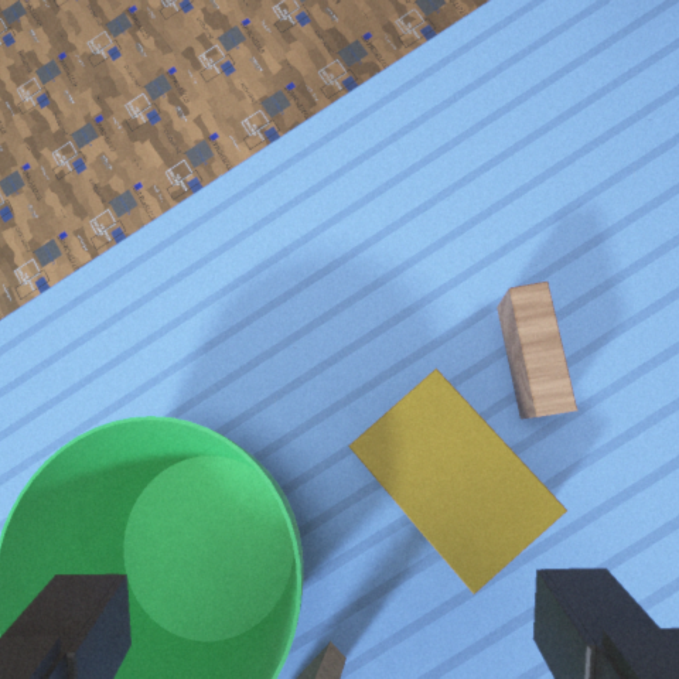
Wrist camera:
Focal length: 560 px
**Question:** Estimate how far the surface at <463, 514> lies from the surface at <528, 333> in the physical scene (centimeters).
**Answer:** 10

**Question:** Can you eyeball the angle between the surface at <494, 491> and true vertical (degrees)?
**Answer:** 90

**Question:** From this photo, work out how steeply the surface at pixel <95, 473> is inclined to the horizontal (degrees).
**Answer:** 77

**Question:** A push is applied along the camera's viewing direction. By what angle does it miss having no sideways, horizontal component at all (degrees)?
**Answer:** 12

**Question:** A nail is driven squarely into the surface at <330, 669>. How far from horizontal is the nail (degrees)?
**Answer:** 0

